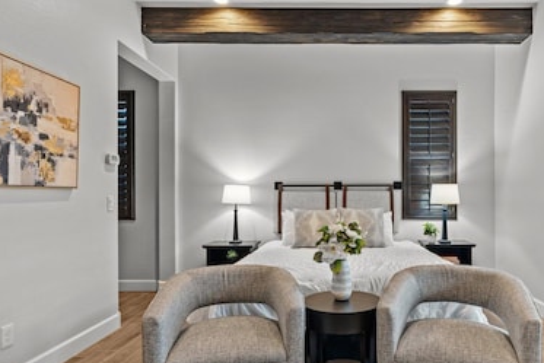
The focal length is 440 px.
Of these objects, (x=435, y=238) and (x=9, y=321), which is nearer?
(x=9, y=321)

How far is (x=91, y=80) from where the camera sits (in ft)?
12.5

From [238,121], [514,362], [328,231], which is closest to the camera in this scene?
[514,362]

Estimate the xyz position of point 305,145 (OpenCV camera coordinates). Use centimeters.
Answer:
(41, -42, 514)

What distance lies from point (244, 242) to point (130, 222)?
1568mm

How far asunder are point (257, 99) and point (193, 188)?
4.18 ft

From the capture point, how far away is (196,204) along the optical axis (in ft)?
17.4

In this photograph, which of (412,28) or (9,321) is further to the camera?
(412,28)

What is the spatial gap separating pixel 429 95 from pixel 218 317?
364 centimetres

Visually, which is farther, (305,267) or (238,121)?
(238,121)

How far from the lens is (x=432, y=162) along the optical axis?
4.97 metres

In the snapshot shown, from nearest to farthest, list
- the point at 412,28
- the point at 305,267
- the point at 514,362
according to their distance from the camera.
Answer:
the point at 514,362, the point at 305,267, the point at 412,28

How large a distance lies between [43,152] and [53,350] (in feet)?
4.42

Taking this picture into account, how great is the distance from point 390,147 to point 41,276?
11.8 feet

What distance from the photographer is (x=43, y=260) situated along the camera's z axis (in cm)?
317

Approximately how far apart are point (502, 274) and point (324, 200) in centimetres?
287

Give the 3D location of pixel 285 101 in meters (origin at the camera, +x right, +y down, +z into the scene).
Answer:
(0.18, -0.92, 5.21)

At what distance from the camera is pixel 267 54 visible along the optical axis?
17.3 ft

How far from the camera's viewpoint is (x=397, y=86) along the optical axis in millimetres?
5054

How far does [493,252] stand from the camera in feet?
15.9

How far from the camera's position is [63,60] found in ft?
11.3

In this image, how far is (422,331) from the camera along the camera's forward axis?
2.14 metres

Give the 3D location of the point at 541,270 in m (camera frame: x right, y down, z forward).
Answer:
(2.60, 0.85, 3.87)
